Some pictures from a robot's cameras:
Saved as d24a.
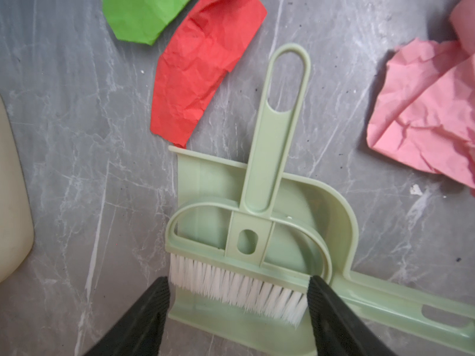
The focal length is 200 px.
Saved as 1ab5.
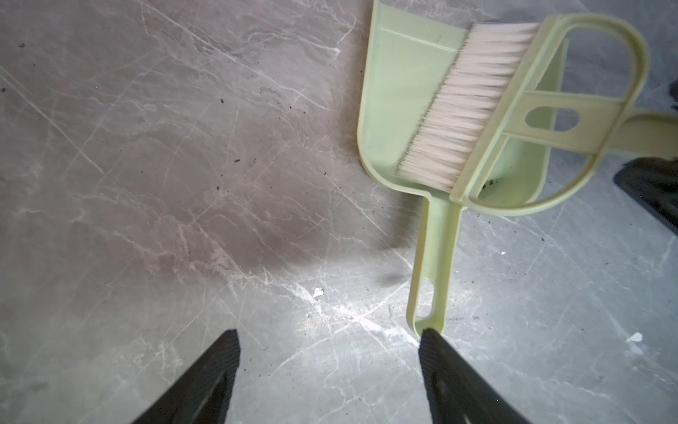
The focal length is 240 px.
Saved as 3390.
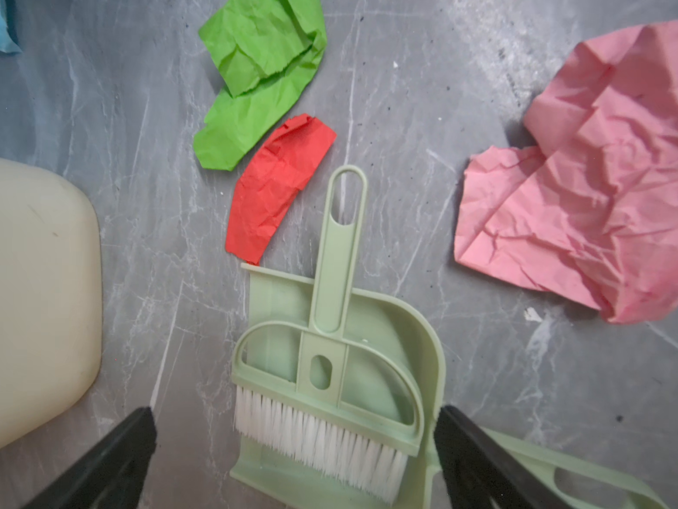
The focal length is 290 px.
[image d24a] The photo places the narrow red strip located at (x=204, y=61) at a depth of 0.107 m.
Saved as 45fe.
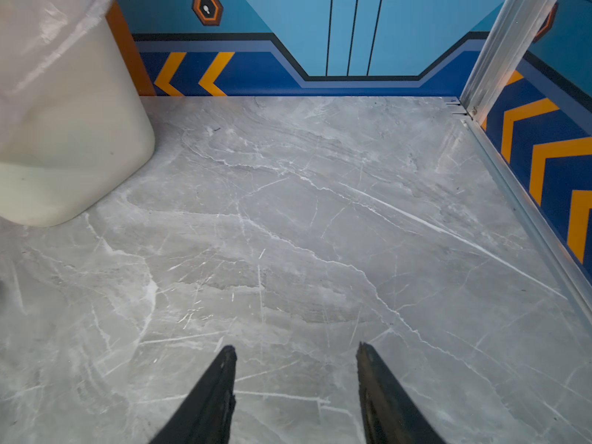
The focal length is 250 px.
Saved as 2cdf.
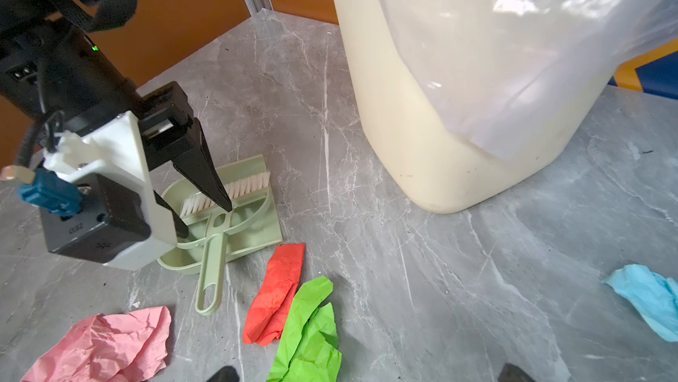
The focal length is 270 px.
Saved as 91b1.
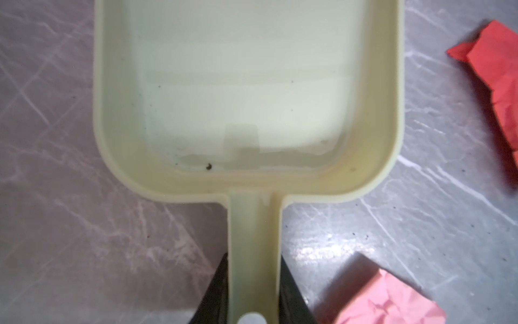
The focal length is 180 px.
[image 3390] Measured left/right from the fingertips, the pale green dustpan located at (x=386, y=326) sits 0.052 m to the right.
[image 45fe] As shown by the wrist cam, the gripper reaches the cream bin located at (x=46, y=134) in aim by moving up.
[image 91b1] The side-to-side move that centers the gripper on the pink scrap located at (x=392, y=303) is 0.075 m to the right.
